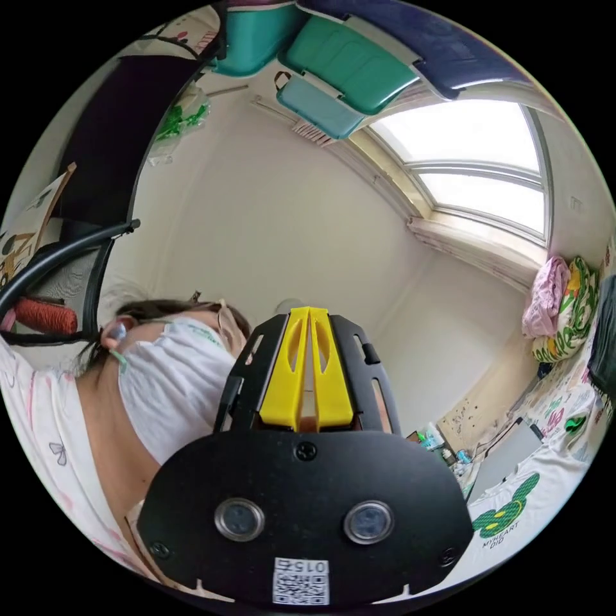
The camera is separated from point 237,156 by two hundred eleven centimetres.
From point 447,411 to point 248,293 it is four hundred fifty-five centimetres.
The camera sees point 447,411 at a depth of two hundred fifty-eight centimetres.
Seen from the camera, point 204,194 lies at a depth of two hundred thirty centimetres.
The direct distance between point 321,202 and point 204,194 works out to two hundred two centimetres.
